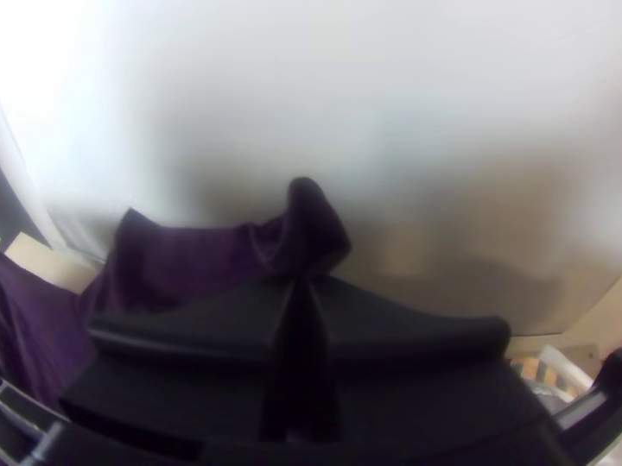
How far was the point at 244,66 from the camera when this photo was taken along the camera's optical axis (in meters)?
0.313

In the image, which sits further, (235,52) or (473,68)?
(235,52)

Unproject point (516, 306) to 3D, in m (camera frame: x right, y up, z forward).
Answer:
(0.431, -0.170, 0.506)

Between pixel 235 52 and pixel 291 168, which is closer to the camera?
pixel 235 52

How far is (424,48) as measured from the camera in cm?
25.0

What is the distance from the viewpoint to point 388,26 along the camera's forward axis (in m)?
0.243

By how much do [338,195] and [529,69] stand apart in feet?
1.010

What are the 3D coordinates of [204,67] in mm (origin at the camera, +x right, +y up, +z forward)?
(-140, 213, 326)

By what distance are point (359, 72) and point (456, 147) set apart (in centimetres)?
14.7

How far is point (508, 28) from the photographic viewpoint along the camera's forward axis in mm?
201

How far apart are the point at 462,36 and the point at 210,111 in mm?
335

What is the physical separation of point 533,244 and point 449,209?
0.185 meters

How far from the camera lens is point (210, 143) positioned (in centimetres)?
41.1

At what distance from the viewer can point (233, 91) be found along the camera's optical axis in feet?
1.118

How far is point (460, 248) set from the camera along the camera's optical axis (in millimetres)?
435

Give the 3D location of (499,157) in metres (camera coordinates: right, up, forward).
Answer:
(0.239, 0.088, 0.311)

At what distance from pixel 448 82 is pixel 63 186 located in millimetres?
968

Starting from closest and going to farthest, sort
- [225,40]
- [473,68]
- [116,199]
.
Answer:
[473,68] → [225,40] → [116,199]

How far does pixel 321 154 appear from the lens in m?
0.376

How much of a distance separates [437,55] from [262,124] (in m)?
0.235

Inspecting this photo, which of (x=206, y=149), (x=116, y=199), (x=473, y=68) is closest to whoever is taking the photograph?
(x=473, y=68)

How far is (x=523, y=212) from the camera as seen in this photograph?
358 mm

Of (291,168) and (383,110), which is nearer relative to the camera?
(383,110)
